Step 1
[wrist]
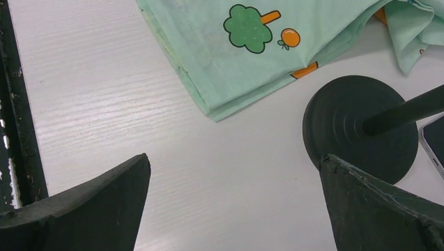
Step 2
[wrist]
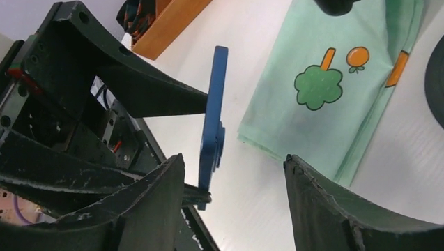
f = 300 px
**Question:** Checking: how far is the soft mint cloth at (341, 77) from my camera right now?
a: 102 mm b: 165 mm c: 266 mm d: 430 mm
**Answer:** c: 266 mm

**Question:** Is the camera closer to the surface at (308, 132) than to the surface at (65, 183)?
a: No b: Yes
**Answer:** a: No

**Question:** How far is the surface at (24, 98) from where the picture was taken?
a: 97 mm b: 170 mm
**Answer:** b: 170 mm

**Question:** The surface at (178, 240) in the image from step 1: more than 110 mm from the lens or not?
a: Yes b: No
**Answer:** a: Yes

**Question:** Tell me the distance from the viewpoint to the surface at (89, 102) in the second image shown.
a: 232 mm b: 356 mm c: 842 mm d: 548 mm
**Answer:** a: 232 mm

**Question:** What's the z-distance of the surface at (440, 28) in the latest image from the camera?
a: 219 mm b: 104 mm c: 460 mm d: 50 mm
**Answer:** a: 219 mm

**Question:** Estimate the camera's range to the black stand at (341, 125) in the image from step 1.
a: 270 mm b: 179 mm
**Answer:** a: 270 mm

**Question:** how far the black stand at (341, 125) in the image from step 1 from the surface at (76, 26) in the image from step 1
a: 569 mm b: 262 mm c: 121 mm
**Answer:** b: 262 mm

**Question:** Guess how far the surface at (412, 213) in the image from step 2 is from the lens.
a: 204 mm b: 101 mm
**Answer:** a: 204 mm

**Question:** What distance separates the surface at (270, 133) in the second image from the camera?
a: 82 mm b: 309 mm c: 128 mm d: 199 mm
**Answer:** b: 309 mm

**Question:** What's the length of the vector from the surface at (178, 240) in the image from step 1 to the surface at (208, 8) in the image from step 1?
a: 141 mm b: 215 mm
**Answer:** b: 215 mm

